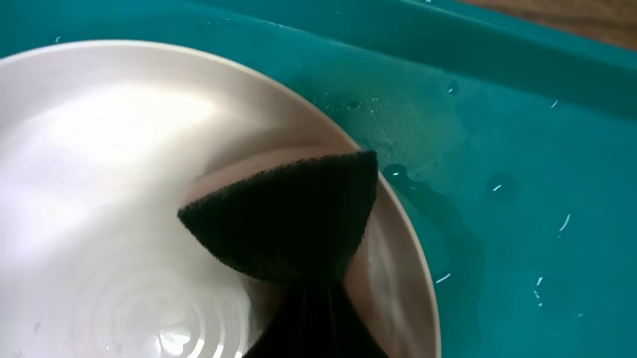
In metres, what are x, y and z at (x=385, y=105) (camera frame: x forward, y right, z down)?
(0.113, 0.025, -0.025)

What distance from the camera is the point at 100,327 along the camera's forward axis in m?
0.114

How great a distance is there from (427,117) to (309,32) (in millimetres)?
51

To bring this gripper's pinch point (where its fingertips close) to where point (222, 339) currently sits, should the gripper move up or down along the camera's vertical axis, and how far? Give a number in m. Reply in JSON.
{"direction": "down", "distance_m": 0.023}

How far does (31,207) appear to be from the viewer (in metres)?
0.109

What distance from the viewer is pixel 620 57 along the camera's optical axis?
0.345ft

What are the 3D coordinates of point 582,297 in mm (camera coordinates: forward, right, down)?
(118, 98, 44)

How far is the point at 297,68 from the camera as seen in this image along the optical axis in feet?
0.367

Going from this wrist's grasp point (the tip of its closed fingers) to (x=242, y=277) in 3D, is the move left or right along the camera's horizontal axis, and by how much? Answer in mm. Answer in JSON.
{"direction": "left", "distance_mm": 25}

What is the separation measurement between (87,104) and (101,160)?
0.019 metres

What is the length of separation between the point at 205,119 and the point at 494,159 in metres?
0.102

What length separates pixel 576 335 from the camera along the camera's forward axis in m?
0.118

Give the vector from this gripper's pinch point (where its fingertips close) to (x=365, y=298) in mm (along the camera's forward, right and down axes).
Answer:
(12, 17, 5)

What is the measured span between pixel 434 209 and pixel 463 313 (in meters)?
0.040

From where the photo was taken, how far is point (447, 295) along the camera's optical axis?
117mm

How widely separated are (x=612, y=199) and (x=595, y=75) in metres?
0.045

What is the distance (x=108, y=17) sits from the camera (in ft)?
0.361

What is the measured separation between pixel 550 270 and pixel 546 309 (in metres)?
0.015

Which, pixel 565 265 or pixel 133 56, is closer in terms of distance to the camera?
pixel 133 56

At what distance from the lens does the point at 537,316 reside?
118mm

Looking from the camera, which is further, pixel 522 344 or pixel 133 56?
pixel 522 344

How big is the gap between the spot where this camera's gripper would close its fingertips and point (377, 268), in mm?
24

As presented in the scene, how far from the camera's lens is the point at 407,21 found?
0.108 m

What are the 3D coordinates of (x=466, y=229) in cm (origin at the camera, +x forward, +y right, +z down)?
(11.6, 5.4, 1.9)

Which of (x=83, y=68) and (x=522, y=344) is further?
(x=522, y=344)
